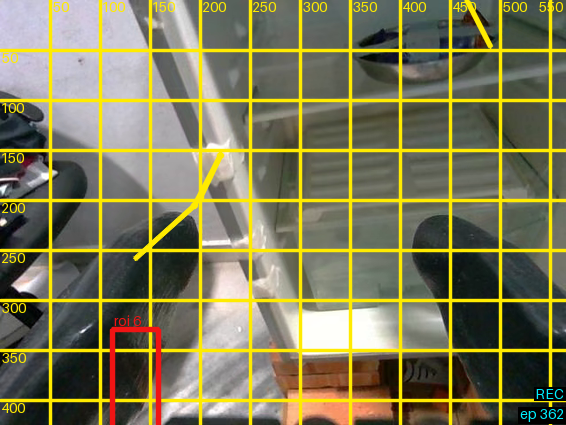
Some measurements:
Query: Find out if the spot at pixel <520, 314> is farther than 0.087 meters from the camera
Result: No
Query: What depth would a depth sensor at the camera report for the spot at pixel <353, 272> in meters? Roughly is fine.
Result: 0.60
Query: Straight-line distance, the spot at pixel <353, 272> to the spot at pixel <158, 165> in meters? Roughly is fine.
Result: 0.61
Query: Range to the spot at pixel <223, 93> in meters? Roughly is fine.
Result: 0.37
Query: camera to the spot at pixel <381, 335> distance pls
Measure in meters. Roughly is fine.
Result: 0.62
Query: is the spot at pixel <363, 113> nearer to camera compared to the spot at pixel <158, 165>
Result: Yes
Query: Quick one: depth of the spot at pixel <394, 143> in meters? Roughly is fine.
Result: 0.59
